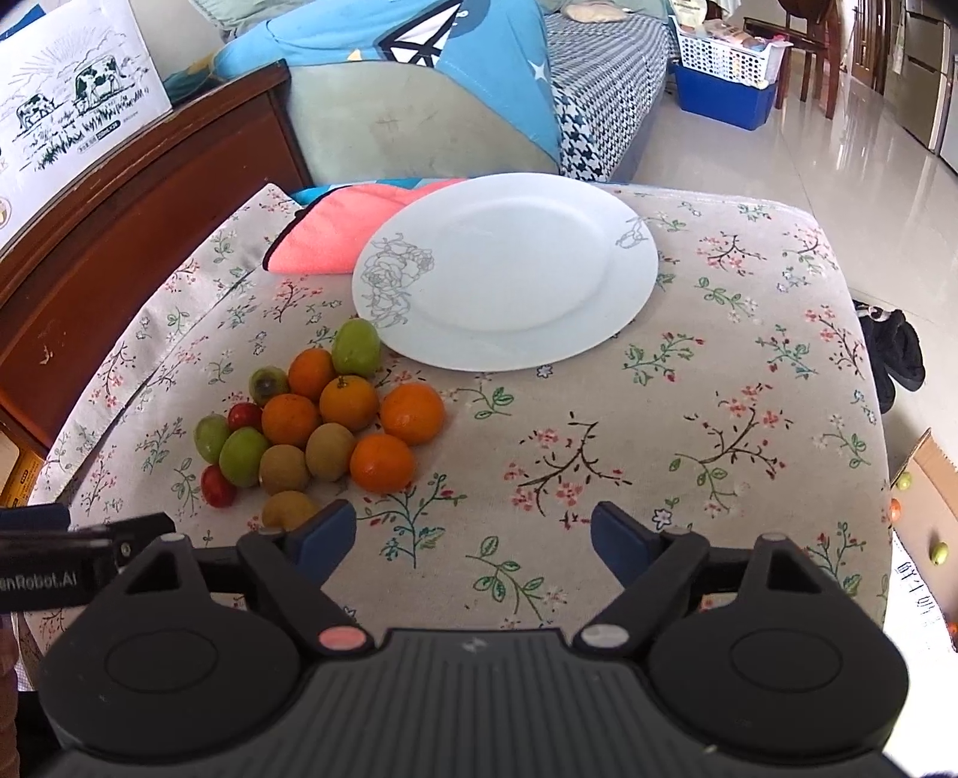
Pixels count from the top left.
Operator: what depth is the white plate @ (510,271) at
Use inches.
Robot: 11.4
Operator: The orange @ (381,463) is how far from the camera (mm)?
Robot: 197
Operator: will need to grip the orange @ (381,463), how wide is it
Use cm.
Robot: 3.0
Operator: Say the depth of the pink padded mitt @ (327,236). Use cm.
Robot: 33.9
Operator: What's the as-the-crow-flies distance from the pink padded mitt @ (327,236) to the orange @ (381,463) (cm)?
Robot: 23.2
